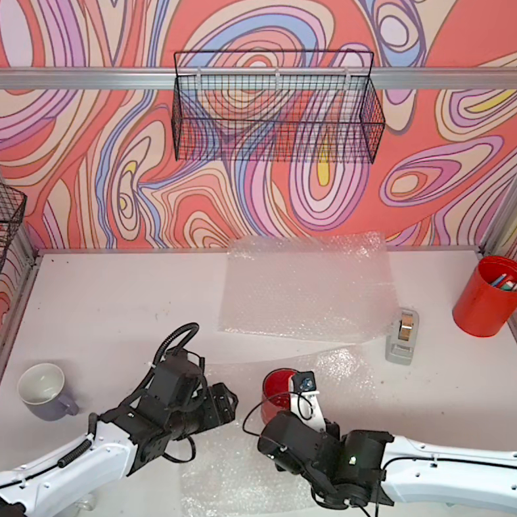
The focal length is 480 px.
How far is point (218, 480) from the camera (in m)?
0.861
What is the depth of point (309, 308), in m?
1.098
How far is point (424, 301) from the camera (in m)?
1.105
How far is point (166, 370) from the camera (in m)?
0.666
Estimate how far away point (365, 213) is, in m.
1.186
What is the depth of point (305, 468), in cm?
60.1
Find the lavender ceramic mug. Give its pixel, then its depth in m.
(41, 387), 0.979 m
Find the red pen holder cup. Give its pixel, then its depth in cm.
(487, 304), 98.8 cm
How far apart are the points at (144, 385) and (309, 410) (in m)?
0.243
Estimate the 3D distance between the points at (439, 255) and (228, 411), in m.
0.772
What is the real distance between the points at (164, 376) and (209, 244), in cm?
64.0
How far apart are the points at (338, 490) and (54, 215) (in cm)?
94.2
